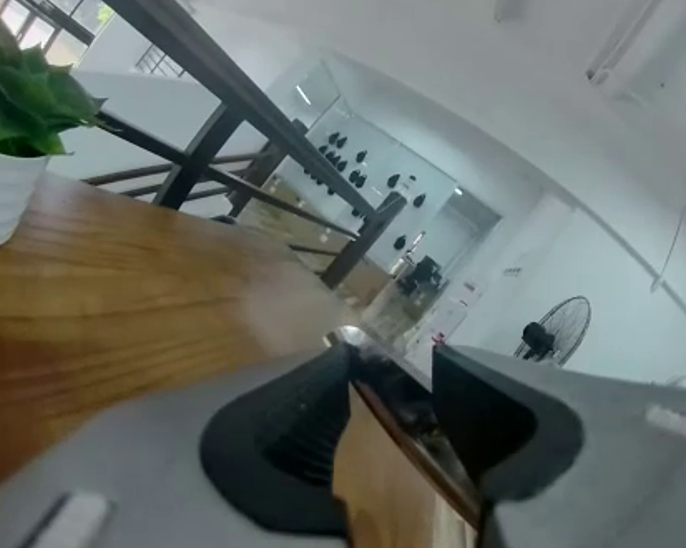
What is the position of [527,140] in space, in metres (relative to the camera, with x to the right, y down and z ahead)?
(1.477, -1.050, 1.498)

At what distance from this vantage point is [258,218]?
133.46 inches

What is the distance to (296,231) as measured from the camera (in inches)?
146.66

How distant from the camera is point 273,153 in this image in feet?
7.849

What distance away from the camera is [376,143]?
3.830 metres

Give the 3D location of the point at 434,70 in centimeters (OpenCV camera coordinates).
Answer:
(79.6, -187.9, 174.8)

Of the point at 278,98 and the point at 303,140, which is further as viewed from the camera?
the point at 278,98

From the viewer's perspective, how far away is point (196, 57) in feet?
1.110

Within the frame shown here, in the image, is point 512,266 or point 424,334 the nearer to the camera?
point 512,266

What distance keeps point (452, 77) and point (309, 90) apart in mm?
2466

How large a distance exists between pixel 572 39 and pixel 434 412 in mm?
3102

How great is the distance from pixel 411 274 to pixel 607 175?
12.336 ft

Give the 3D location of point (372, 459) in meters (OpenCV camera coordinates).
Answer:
(0.027, 0.223, 0.276)

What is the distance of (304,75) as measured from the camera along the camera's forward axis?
282.2 centimetres

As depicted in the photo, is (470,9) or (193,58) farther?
(470,9)

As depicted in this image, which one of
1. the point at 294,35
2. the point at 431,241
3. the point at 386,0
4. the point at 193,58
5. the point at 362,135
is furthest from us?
the point at 431,241

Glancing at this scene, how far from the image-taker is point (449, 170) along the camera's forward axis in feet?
11.032

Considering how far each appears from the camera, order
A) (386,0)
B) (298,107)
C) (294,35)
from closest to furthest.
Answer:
(386,0)
(294,35)
(298,107)

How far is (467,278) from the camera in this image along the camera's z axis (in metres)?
2.895

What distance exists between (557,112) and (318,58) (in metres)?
3.058

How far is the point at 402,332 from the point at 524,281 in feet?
6.933

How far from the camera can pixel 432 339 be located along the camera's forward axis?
2.169 metres

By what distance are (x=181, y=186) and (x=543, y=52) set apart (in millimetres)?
3098
